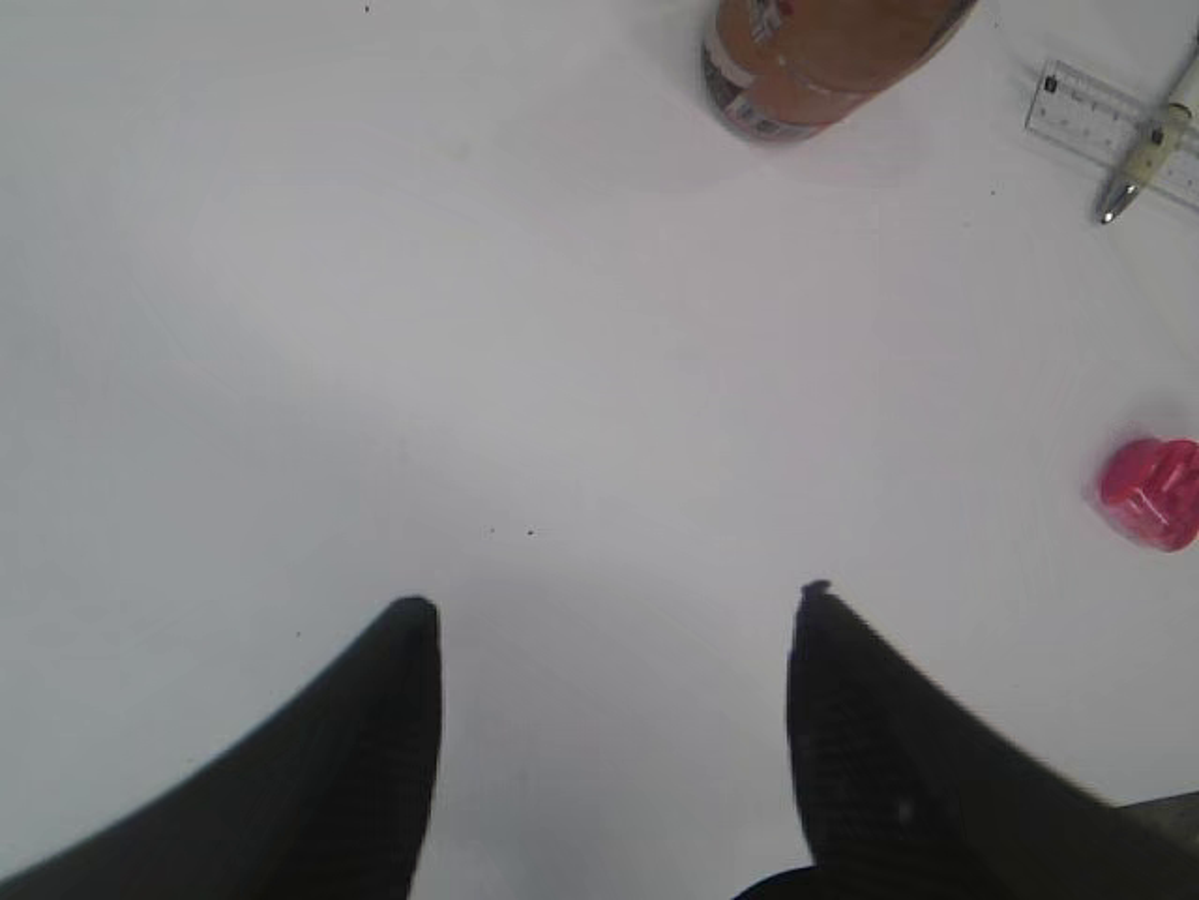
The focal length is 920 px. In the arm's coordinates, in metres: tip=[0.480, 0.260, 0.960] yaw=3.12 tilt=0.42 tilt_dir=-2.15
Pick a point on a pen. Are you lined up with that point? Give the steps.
Pen: at (1168, 126)
Where the gripper would land: (476, 502)
Error right in the picture ≈ 0.259 m
Error up in the picture ≈ 0.141 m
Picture right, in the arm's axes = (cos(yaw), sin(yaw)) = (cos(3.12), sin(3.12)) = (-1.000, 0.022)
Picture up, in the arm's axes = (-sin(yaw), cos(yaw)) = (-0.022, -1.000)
Move = error right × picture right + error up × picture up = 0.259 × (-1.000, 0.022) + 0.141 × (-0.022, -1.000) = (-0.262, -0.135) m
Target = tip + move = (0.480, 0.260) + (-0.262, -0.135) = (0.218, 0.125) m
Length of the move = √((-0.262)² + (-0.135)²) = 0.295 m
Lined up (within 0.02 m)? 0.295 ≥ 0.02, so no
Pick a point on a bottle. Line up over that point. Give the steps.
Bottle: at (793, 66)
Where the gripper would land: (476, 502)
Error right in the picture ≈ 0.085 m
Error up in the picture ≈ 0.132 m
Picture right, in the arm's axes = (cos(yaw), sin(yaw)) = (cos(3.12), sin(3.12)) = (-1.000, 0.022)
Picture up, in the arm's axes = (-sin(yaw), cos(yaw)) = (-0.022, -1.000)
Move = error right × picture right + error up × picture up = 0.085 × (-1.000, 0.022) + 0.132 × (-0.022, -1.000) = (-0.088, -0.130) m
Target = tip + move = (0.480, 0.260) + (-0.088, -0.130) = (0.392, 0.130) m
Length of the move = √((-0.088)² + (-0.130)²) = 0.157 m
Lined up before the move (within 0.02 m)? 0.157 ≥ 0.02, so no
